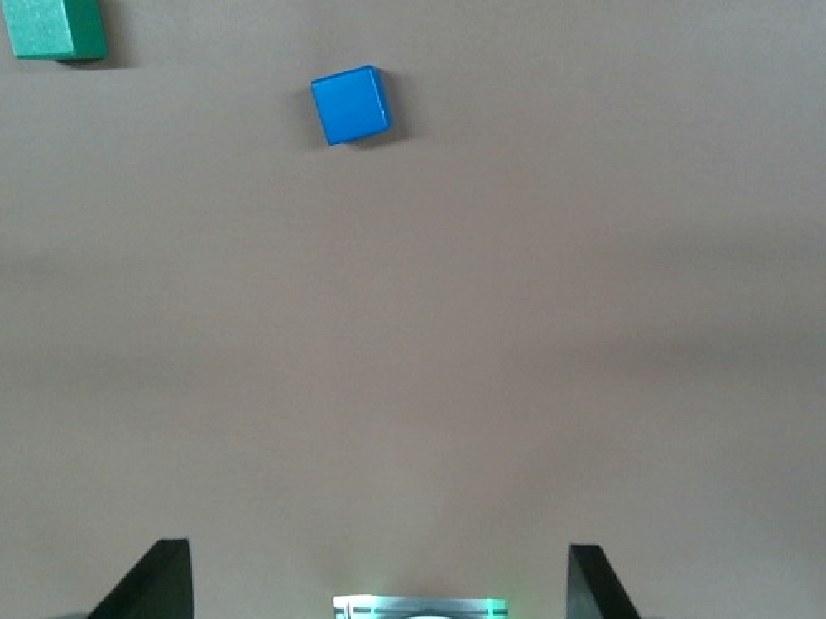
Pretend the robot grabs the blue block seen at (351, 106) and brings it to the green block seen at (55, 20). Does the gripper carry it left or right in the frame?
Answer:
left
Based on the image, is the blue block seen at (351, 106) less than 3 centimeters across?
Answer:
nope
